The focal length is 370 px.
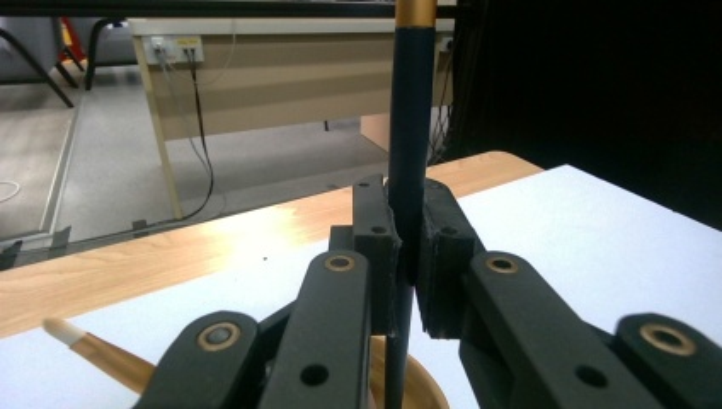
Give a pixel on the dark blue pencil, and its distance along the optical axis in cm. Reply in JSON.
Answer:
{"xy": [409, 128], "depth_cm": 8.6}

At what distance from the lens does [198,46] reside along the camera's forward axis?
1203 mm

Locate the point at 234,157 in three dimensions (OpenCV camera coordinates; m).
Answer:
(-0.687, -0.255, 2.003)

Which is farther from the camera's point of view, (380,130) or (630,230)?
(380,130)

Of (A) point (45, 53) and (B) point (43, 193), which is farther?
(A) point (45, 53)

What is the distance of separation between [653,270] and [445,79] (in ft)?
4.897

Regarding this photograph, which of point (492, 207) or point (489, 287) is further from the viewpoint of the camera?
point (492, 207)

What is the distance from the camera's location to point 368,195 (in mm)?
99

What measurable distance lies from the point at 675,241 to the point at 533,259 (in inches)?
5.85

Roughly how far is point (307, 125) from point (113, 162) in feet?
3.676

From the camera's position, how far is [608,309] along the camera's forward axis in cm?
26.3

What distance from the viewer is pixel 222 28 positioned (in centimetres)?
121.1

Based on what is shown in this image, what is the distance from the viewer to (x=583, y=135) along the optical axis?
3.016ft

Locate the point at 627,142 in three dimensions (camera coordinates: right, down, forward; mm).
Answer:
(591, -138, 812)

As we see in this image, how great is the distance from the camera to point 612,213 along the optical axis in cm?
37.2

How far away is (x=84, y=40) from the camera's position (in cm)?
295.7

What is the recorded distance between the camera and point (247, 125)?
1.434 metres

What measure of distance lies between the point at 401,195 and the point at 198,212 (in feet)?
5.324
